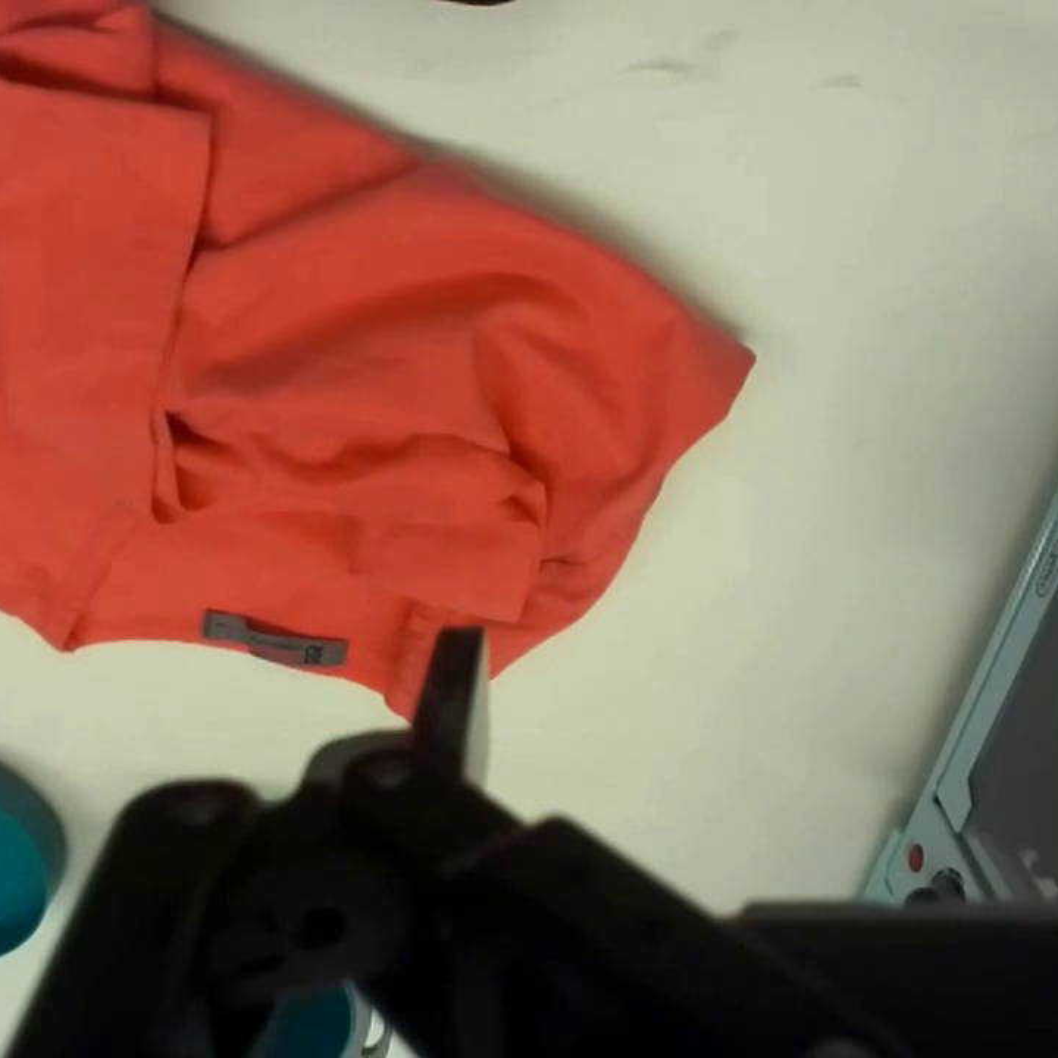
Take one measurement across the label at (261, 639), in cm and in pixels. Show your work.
Physical span ≈ 6.8 cm
Edge pixels: (202, 625), (345, 660)
Apparent span = sqrt((345 - 202)^2 + (660 - 625)^2) = 147 px
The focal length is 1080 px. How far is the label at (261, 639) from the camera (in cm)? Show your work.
Depth = focal length * physical span / apparent span = 1080 * 6.8 / 147 = 50.0 cm
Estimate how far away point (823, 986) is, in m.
0.08
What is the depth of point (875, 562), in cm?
50.0
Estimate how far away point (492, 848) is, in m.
0.10
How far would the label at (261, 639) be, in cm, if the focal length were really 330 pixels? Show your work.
Depth = focal length * physical span / apparent span = 330 * 6.8 / 147 = 15.3 cm
